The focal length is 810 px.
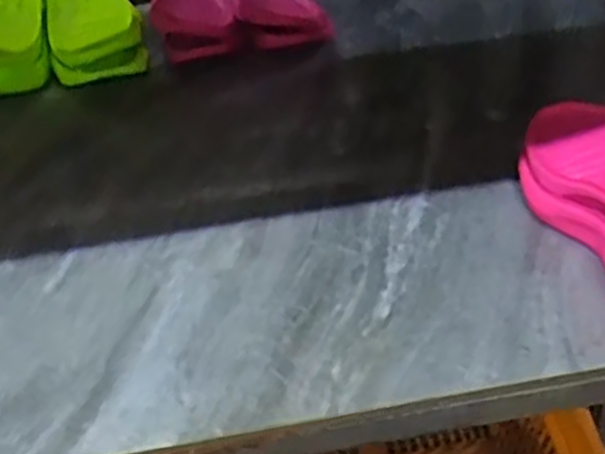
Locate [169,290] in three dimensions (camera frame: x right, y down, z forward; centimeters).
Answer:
(-10.7, 5.2, 65.6)

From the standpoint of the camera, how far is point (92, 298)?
66.5 centimetres

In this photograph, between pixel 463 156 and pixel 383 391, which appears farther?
pixel 463 156

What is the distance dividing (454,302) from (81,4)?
0.689m

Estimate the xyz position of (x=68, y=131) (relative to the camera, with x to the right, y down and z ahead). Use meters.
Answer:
(-0.270, -0.108, 0.959)

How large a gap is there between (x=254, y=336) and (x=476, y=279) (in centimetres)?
18.1

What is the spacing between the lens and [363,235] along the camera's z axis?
69.6 cm

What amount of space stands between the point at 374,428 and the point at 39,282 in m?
0.317

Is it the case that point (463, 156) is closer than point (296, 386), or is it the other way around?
point (296, 386)

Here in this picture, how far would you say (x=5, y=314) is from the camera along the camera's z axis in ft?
2.150

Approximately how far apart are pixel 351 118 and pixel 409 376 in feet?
1.274

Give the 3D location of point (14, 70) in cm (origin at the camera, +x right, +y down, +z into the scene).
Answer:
(-33.0, -17.8, 96.4)

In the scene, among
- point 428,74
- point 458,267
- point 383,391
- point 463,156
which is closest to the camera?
point 383,391

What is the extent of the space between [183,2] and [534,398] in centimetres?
67.7

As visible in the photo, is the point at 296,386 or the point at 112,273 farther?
the point at 112,273

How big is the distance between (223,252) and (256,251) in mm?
29

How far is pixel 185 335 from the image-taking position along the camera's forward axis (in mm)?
611

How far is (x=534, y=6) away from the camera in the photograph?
1115mm

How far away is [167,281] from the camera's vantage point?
0.666m

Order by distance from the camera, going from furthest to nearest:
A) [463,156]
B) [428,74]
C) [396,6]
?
[396,6] > [428,74] > [463,156]

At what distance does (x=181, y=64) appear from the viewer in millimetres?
995

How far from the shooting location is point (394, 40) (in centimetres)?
101.9

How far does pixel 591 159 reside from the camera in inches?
26.64
